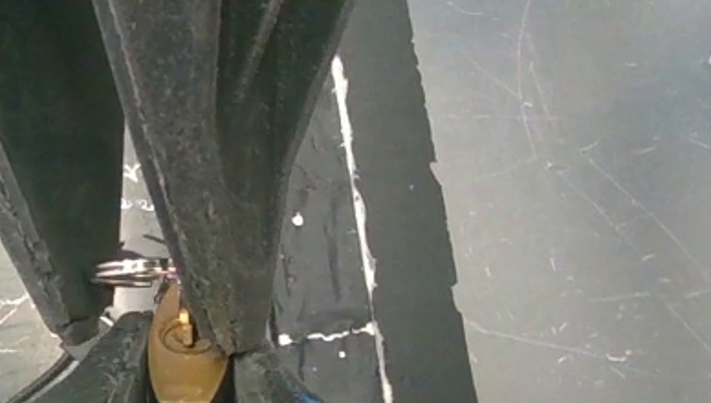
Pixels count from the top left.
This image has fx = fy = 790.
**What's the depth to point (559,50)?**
Roughly 56.3cm.

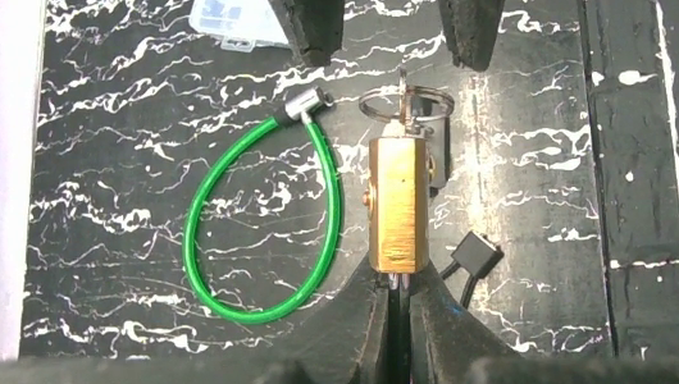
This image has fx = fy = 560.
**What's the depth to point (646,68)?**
Roughly 46.4cm.

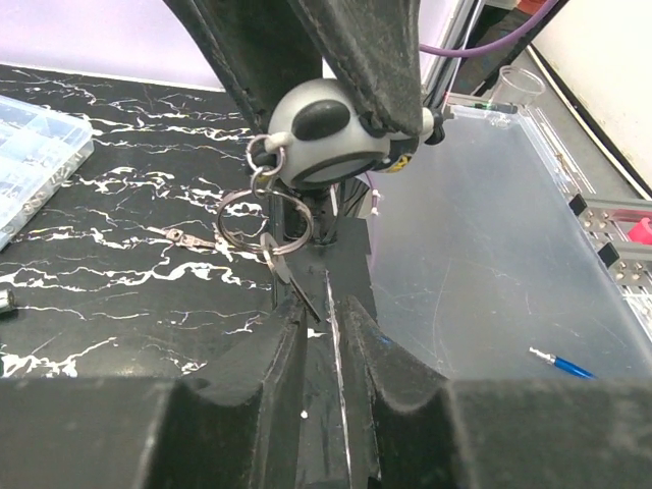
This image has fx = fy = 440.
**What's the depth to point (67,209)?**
Roughly 52.3cm.

